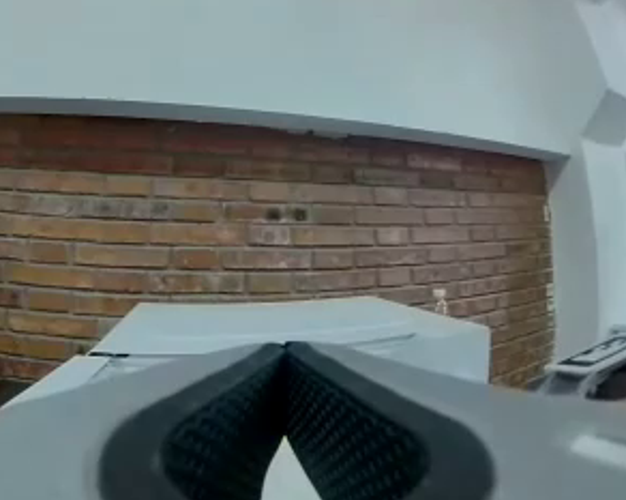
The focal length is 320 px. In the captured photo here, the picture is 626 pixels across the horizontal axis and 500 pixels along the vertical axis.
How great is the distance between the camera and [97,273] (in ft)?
2.279

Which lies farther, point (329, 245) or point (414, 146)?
point (414, 146)

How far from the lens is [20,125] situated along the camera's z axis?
0.613m

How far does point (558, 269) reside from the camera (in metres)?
1.161

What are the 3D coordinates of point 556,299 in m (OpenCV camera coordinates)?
(0.981, 0.229, 1.174)

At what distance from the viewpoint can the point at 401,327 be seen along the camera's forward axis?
40.7 centimetres

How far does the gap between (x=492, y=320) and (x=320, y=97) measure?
91.9cm

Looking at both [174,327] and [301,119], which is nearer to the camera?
[174,327]

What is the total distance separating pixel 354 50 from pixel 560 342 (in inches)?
52.44

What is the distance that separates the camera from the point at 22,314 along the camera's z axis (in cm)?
63.4

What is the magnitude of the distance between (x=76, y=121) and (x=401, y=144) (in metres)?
0.938

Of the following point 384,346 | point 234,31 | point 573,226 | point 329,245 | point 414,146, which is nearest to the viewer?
point 384,346

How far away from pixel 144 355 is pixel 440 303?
808 mm

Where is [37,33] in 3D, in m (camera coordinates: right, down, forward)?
(-0.663, -0.496, 0.508)

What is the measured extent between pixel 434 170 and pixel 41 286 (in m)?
1.160

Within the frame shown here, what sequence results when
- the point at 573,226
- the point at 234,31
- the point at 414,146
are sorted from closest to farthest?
the point at 234,31 → the point at 414,146 → the point at 573,226

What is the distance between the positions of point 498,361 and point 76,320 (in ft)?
4.244

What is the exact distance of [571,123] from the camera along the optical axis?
1.023m

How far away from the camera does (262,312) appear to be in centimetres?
49.7

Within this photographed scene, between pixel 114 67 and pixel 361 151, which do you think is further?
pixel 361 151

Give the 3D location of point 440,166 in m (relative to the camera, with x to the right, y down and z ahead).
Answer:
(0.420, -0.263, 1.001)

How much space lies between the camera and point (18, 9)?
0.482 metres

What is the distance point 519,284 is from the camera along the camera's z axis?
1107 mm
